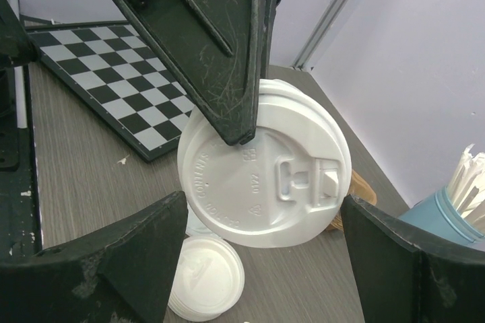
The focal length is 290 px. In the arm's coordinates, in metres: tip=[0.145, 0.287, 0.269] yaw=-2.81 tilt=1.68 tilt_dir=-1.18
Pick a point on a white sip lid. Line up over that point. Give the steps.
White sip lid: at (265, 186)
Where the gripper would land: (263, 200)
Error right in the picture: about -0.005 m
Error up in the picture: about -0.005 m (measured parallel to the ground, though from here the point appears above the landing spot)
Picture right, in the arm's axes = (cos(yaw), sin(yaw)) = (cos(-2.81), sin(-2.81)) = (-0.946, -0.326)
Picture up, in the arm's axes = (-sin(yaw), cos(yaw)) = (0.326, -0.946)
Move = error right * picture right + error up * picture up = -0.005 * (-0.946, -0.326) + (-0.005) * (0.326, -0.946) = (0.003, 0.006) m
Goal = tip + move = (0.145, 0.287) + (0.003, 0.006) = (0.148, 0.293) m
Length of the move = sqrt(0.003^2 + 0.006^2) = 0.007 m
Already lined up (within 0.02 m)? 0.007 < 0.02, so yes
